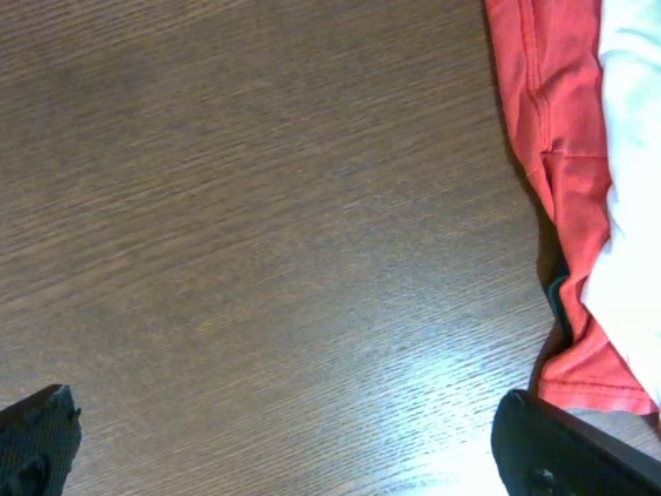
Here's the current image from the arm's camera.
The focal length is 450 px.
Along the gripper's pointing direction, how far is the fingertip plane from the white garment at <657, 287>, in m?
0.131 m

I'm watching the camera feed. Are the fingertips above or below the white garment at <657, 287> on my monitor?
below

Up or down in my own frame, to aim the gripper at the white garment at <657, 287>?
down

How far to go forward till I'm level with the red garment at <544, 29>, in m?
0.178 m

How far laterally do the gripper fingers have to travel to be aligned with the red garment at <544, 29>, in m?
0.130 m to the right

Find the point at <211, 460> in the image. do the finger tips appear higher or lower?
higher

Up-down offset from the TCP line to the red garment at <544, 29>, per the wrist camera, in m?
0.078 m up

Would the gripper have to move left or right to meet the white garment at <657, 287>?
right

